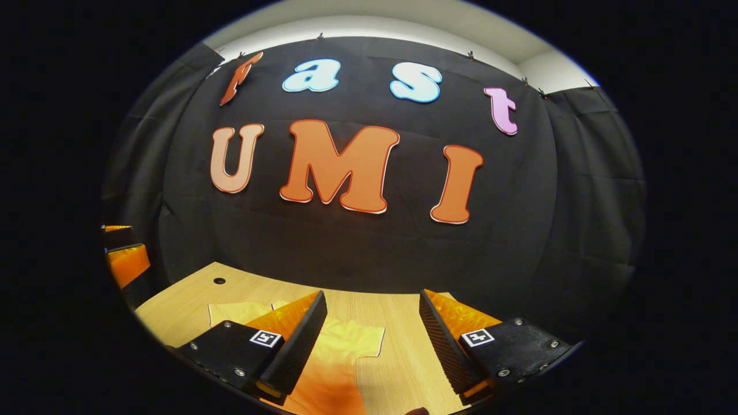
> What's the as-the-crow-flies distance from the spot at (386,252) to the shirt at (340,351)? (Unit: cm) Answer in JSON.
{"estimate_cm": 40.0}
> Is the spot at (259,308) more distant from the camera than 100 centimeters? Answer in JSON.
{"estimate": false}
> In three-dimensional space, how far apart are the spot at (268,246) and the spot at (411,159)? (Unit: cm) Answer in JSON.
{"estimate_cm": 61.6}
